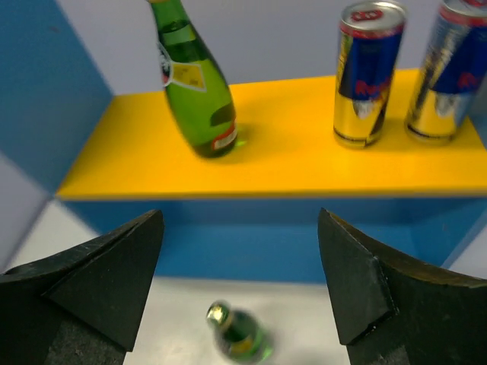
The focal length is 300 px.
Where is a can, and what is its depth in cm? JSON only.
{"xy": [370, 24], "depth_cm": 23.8}
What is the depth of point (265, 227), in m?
0.58
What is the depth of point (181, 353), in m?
0.48
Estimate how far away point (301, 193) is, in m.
0.31
